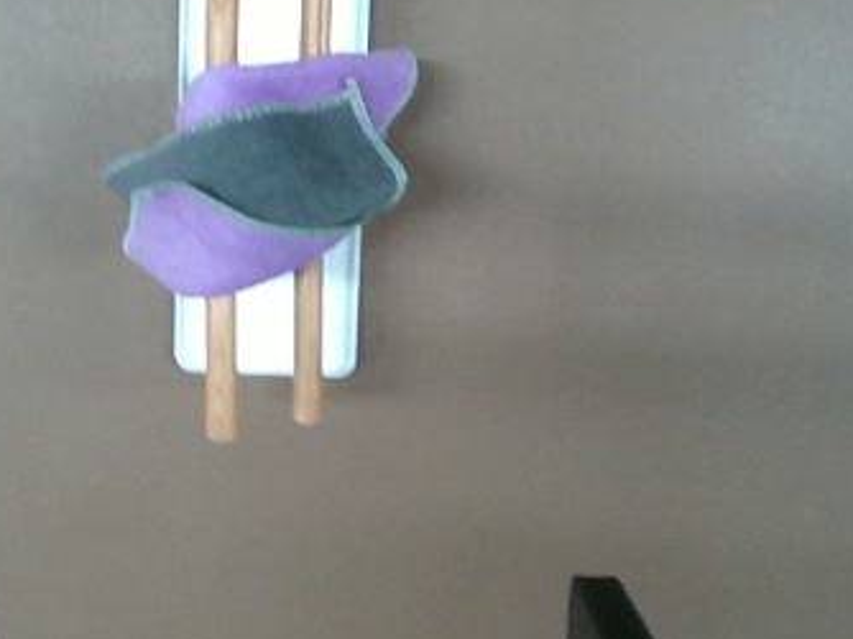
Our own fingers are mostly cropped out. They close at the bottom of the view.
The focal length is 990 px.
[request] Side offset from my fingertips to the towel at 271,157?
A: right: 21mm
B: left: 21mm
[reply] B
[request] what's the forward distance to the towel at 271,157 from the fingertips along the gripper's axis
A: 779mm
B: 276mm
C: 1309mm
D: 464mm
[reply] B
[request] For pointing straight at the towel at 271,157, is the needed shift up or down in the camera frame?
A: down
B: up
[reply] B
